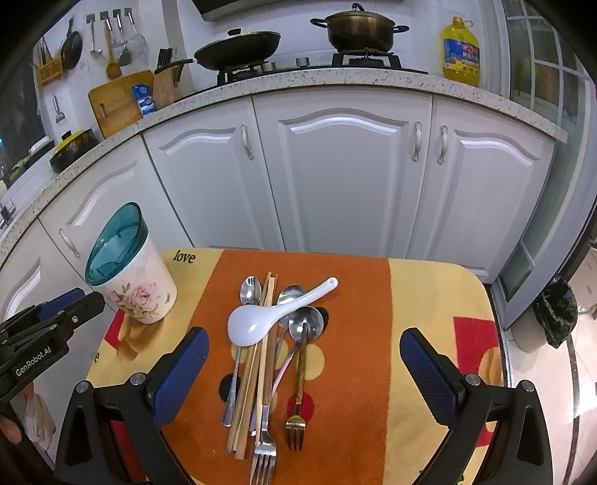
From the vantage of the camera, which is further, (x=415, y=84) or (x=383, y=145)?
(x=383, y=145)

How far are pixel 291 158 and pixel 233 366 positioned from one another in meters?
0.54

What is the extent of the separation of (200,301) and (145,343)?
0.11 metres

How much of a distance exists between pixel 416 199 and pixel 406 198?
31 mm

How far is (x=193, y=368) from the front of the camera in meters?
0.09

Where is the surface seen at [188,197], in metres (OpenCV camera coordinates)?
(-0.425, -0.255, 0.773)

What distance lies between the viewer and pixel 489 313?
23.0 centimetres

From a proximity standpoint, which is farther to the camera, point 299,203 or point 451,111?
point 299,203

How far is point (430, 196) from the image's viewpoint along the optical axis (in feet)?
1.84

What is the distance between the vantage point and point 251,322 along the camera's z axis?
25.5 centimetres

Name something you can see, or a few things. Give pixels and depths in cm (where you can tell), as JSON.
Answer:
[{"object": "floral utensil holder", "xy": [136, 287], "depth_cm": 23.6}, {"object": "white ceramic spoon", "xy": [261, 319], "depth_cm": 25.7}, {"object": "small table", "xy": [428, 298], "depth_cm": 26.4}, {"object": "black bin bag", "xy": [556, 313]}]

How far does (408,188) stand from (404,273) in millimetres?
385

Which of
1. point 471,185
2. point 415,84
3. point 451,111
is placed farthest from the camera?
point 471,185

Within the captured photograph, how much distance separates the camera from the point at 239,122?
52.1cm

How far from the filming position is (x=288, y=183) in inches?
25.56

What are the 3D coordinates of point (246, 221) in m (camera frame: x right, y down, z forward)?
(-0.195, -0.157, 0.808)

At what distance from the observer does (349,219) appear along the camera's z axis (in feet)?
2.29

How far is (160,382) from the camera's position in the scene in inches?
2.49
